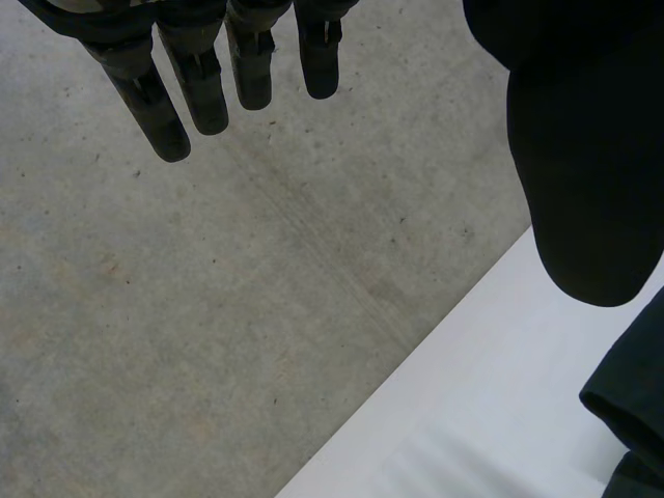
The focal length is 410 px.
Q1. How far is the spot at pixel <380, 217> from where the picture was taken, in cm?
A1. Looks like 67.8 cm.

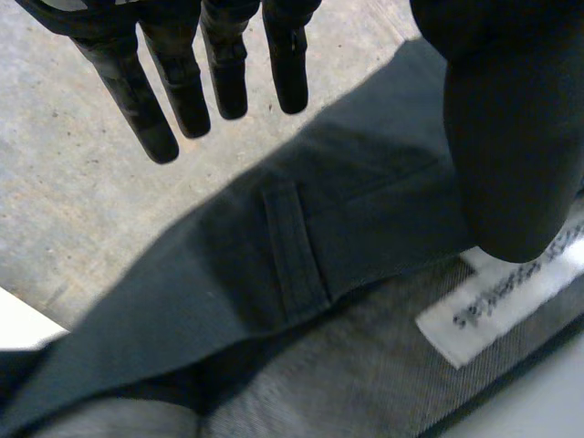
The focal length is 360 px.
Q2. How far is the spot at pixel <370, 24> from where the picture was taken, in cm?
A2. Looks like 49.1 cm.

